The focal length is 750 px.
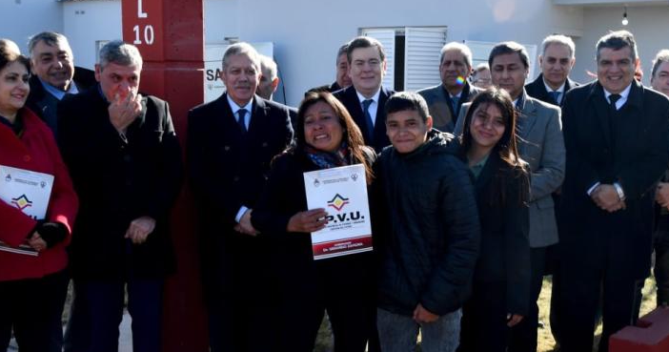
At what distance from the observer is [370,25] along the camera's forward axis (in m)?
12.7

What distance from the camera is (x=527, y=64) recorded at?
4710 millimetres

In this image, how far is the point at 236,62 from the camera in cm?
438

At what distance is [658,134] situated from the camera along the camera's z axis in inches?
179

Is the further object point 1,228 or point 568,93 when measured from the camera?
point 568,93

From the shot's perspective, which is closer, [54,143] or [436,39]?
[54,143]

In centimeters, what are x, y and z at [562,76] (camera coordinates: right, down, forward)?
(171, -74, 549)

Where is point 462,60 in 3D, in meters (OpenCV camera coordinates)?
(0.89, -0.80, 5.13)

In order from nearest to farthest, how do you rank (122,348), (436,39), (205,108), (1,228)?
(1,228) → (205,108) → (122,348) → (436,39)

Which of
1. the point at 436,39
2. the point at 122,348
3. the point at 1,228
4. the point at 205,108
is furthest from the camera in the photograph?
the point at 436,39

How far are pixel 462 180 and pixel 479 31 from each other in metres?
8.87

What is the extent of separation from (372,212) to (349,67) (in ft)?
6.21

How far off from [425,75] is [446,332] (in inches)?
350

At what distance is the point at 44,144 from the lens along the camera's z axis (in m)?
3.86

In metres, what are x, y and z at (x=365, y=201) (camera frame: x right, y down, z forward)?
(0.15, 0.12, 3.60)

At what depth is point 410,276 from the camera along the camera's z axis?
11.8 feet

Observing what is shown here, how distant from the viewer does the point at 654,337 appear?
12.9 feet

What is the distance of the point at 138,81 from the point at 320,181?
1338mm

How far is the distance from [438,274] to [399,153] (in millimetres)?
621

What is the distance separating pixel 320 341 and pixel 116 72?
2668 mm

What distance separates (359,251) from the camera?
3.64 meters

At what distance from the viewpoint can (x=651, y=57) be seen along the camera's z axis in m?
13.7
